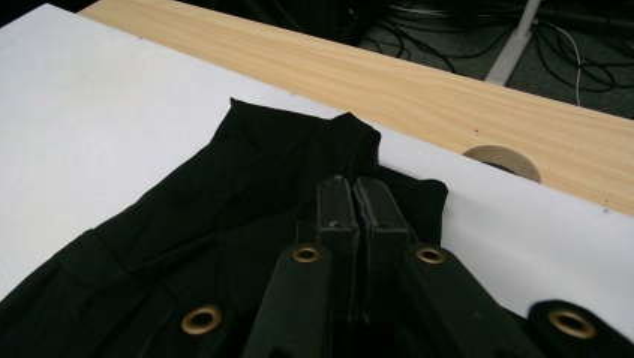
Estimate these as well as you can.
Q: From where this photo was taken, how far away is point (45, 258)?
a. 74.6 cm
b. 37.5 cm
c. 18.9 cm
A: c
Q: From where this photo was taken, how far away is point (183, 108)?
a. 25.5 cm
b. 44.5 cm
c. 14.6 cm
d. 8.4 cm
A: a
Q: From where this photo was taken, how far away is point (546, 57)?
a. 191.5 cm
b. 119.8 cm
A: b
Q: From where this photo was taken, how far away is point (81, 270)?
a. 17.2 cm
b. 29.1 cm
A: a
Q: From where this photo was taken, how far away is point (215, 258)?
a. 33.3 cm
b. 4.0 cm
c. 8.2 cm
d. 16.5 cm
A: d
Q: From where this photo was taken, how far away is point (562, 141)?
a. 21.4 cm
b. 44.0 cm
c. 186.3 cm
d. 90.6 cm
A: a
